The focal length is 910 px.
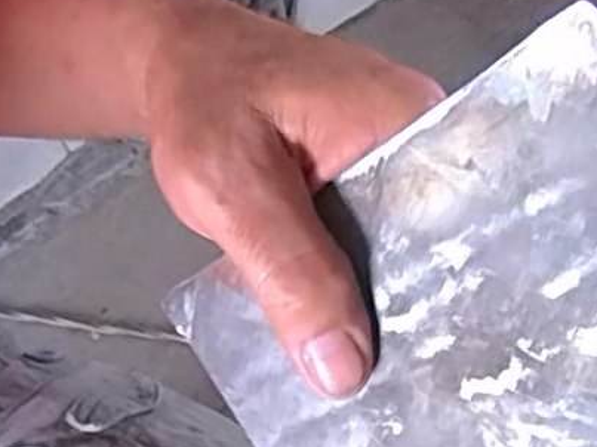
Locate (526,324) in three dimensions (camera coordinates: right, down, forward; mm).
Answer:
(52, 23, 208)

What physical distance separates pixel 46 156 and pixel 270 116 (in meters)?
0.972

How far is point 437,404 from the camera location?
0.728 ft

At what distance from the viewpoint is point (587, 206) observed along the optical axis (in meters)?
0.199

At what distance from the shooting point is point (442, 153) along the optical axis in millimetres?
217

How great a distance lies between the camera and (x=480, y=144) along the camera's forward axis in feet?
0.695

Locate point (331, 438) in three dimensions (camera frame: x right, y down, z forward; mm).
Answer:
(8, 57, 240)

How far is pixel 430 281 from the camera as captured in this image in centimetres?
22.1

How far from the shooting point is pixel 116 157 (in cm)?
113.1

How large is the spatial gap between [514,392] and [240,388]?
0.267ft

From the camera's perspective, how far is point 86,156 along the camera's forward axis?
1137 mm

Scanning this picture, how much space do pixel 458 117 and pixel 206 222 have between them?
0.220 ft

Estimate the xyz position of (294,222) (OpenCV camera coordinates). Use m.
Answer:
(-0.001, 0.000, 0.222)

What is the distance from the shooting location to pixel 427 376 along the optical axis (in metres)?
0.223

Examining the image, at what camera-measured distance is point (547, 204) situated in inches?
8.01

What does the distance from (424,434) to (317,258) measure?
5.1 cm
